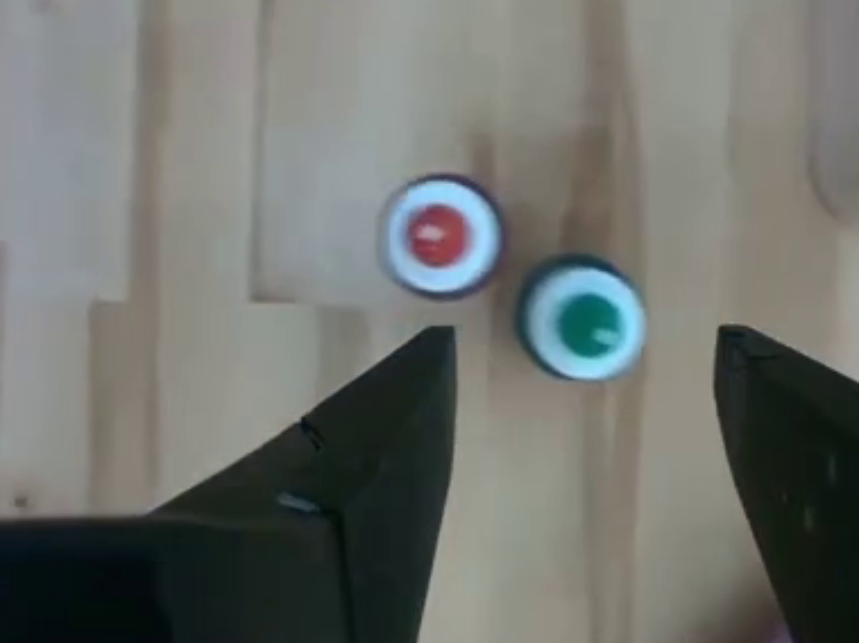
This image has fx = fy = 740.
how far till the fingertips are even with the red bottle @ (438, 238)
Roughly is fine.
approximately 7 centimeters
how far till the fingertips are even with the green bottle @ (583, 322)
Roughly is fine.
approximately 6 centimeters
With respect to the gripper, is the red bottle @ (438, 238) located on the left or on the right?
left
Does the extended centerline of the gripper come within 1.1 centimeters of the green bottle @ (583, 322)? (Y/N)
N
